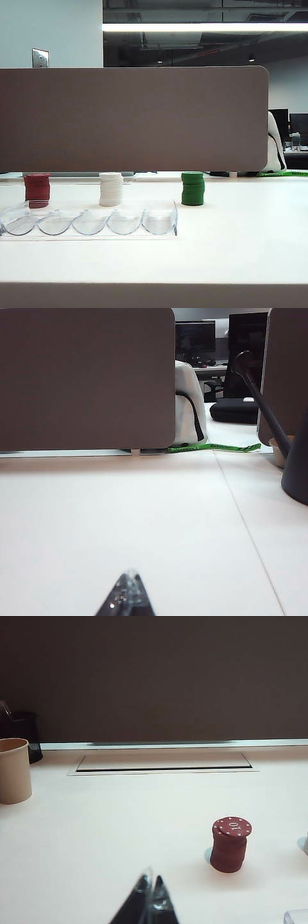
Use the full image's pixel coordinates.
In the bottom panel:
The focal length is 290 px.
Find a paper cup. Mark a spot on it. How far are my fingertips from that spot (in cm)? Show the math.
Where the fingertips would meet: at (150, 887), depth: about 9.5 cm
Paper cup: at (5, 771), depth: about 46.0 cm
Ahead = object depth - fingertip depth = 46.0 - 9.5 = 36.5 cm
Right of the fingertips: about -26.2 cm
Down from the fingertips: about -3.8 cm
Total distance = sqrt(ahead^2 + right^2 + down^2) = sqrt(36.5^2 + (-26.2)^2 + (-3.8)^2) = 45.1 cm
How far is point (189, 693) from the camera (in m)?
0.672
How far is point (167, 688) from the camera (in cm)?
66.4
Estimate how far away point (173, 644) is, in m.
0.624
